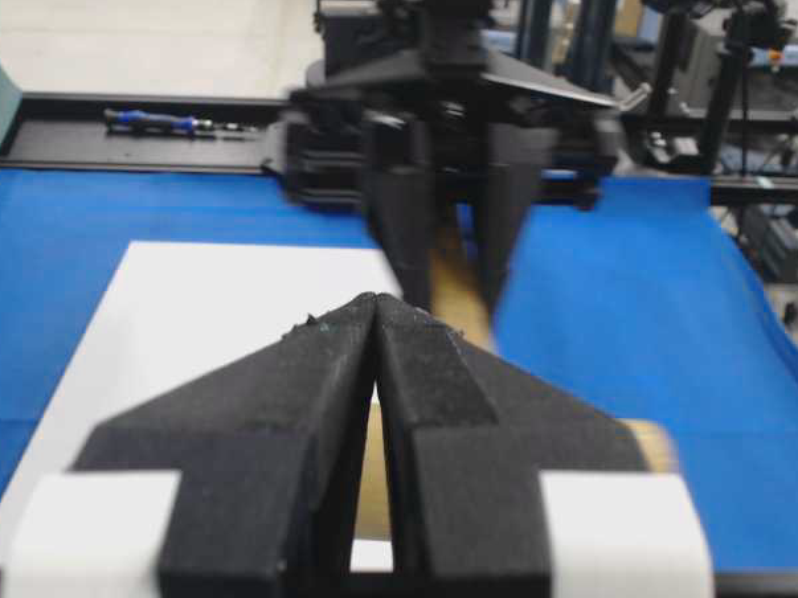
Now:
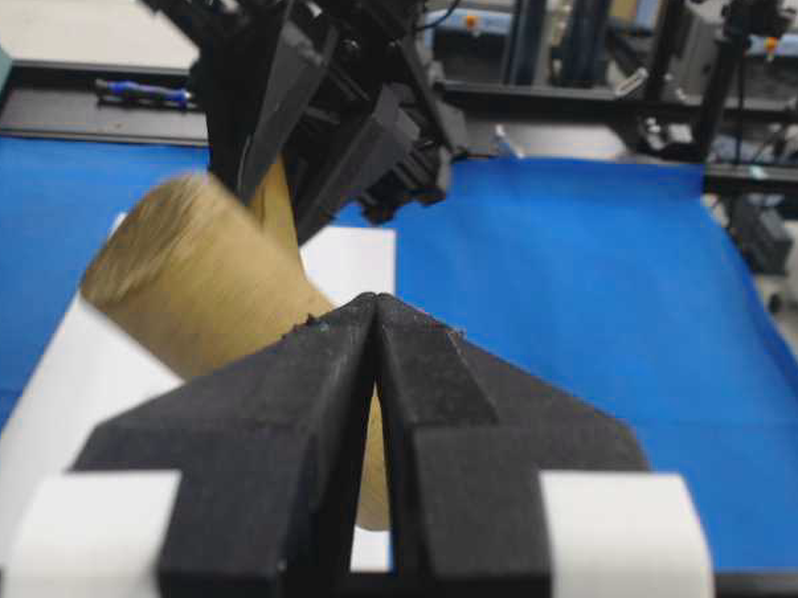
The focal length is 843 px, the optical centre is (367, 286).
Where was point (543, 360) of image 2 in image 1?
[554, 376]
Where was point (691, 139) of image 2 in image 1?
[697, 151]
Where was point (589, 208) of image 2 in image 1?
[597, 223]
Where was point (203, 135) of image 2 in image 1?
[212, 161]
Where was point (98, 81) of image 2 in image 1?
[107, 111]
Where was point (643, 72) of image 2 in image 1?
[647, 86]
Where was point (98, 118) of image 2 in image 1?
[108, 147]
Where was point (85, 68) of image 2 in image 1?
[95, 98]
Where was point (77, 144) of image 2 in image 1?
[87, 174]
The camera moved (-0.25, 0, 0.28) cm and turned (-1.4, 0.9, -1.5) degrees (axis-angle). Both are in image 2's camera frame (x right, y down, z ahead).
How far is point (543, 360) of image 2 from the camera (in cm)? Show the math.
Same point in image 1: (554, 376)
Lens distortion: small
With the camera's turn undone = (554, 376) rotated by (1.4, -0.9, 1.5) degrees = (538, 360)
Disparity in x = 538 − 543 = -5 px, too small to triangulate
Depth by eye ≈ 56.1 cm
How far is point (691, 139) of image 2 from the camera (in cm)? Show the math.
Same point in image 1: (697, 151)
Lens distortion: small
With the camera's turn undone = (697, 151) rotated by (1.4, -0.9, 1.5) degrees = (687, 139)
Disparity in x = 687 − 691 = -4 px, too small to triangulate
Depth by eye ≈ 85.5 cm
